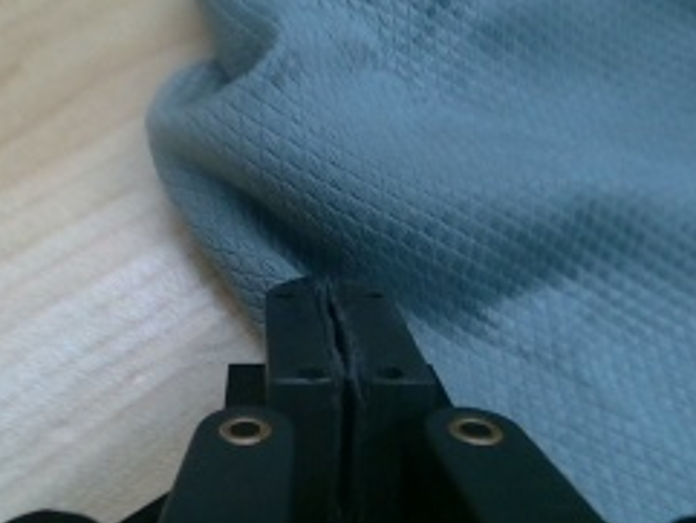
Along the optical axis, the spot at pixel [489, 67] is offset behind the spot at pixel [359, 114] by 1 inch.
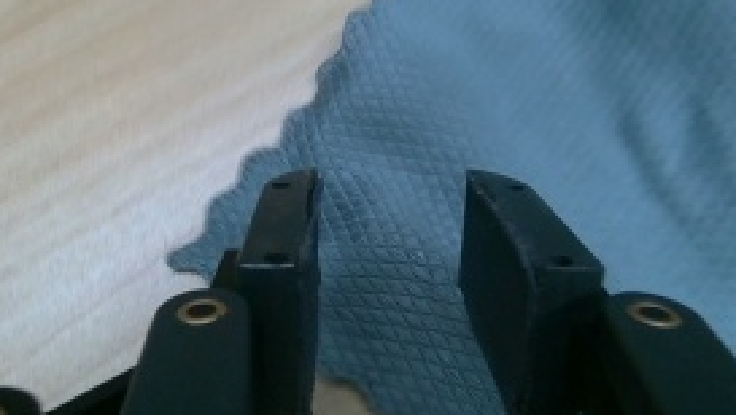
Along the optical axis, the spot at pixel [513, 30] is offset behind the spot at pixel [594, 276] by 3 inches.
